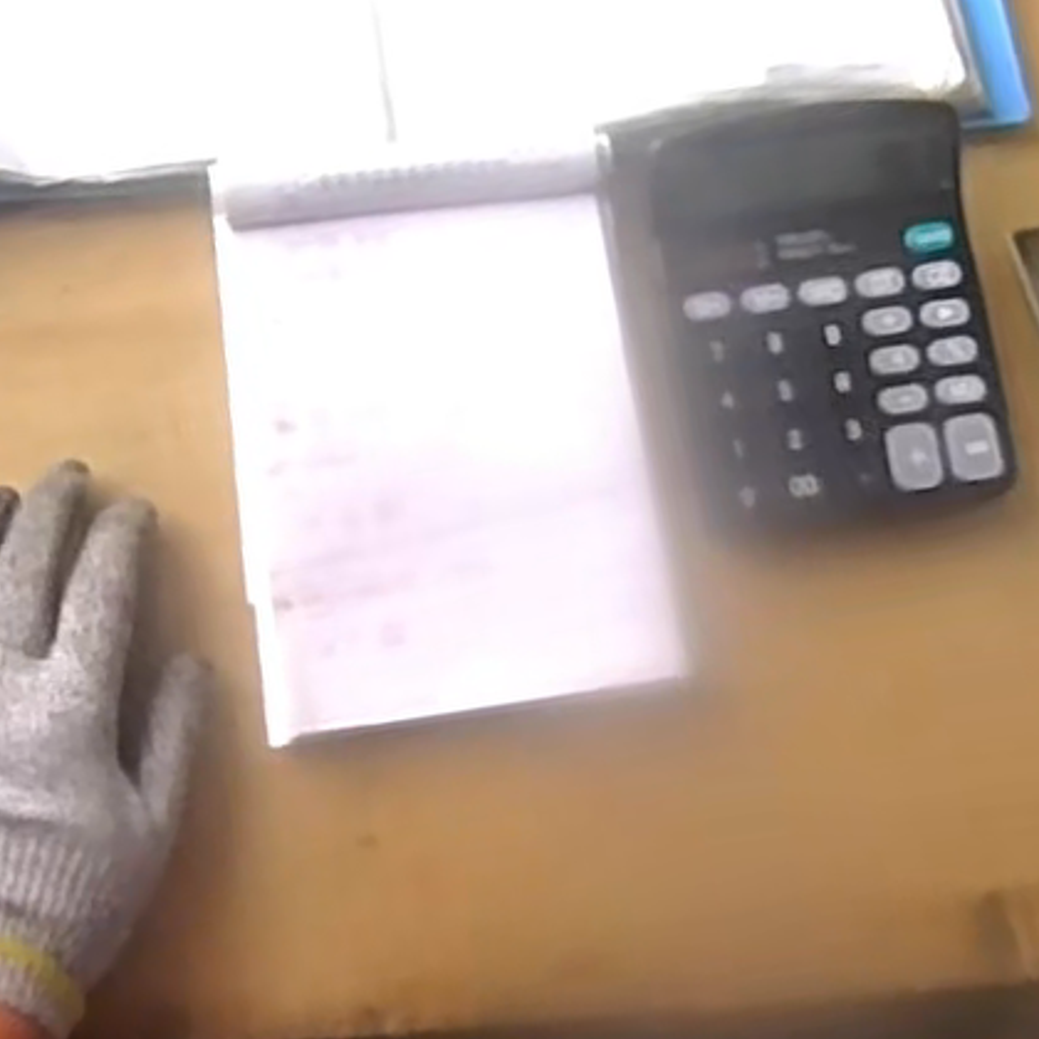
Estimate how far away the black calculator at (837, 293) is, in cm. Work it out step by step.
Opposite edges: (777, 102), (848, 533)
True size ~ 15.3 cm
Apparent size = sqrt((848 - 777)**2 + (533 - 102)**2) = 437 px
Focal length ~ 1490 px
Distance from the camera = focal length * true size / apparent size = 1490 * 15.3 / 437 = 52.2 cm
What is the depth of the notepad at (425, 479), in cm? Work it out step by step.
Opposite edges: (394, 153), (475, 716)
True size ~ 19.7 cm
Apparent size = sqrt((475 - 394)**2 + (716 - 153)**2) = 569 px
Distance from the camera = focal length * true size / apparent size = 1490 * 19.7 / 569 = 51.6 cm
